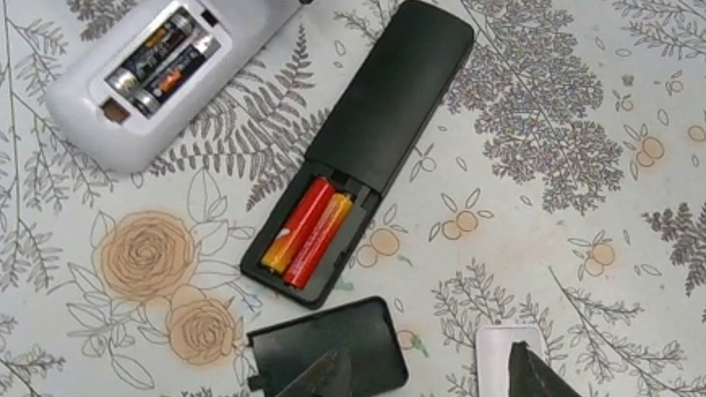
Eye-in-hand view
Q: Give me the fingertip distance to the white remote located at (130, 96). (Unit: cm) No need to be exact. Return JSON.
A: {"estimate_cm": 20}
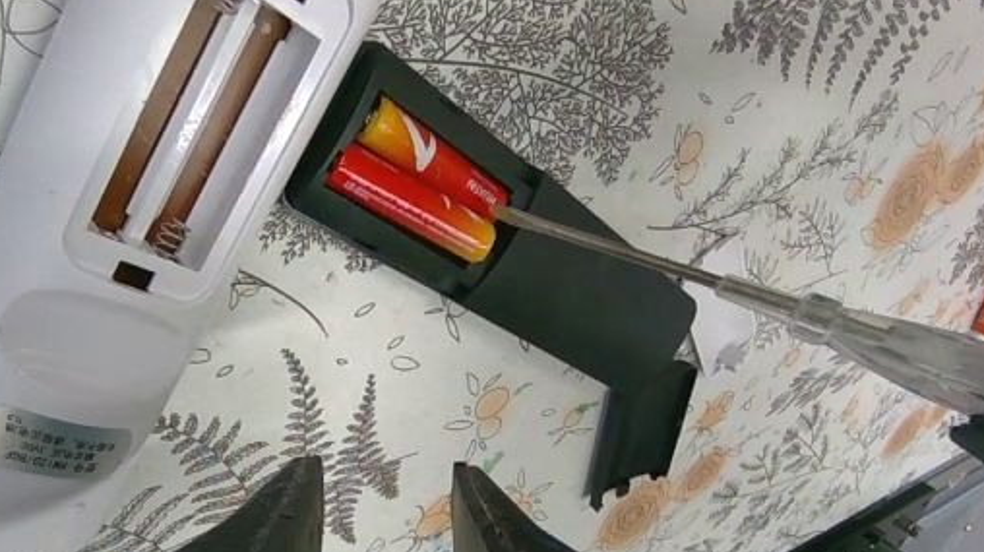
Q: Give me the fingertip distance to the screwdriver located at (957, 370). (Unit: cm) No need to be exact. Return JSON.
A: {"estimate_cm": 11}
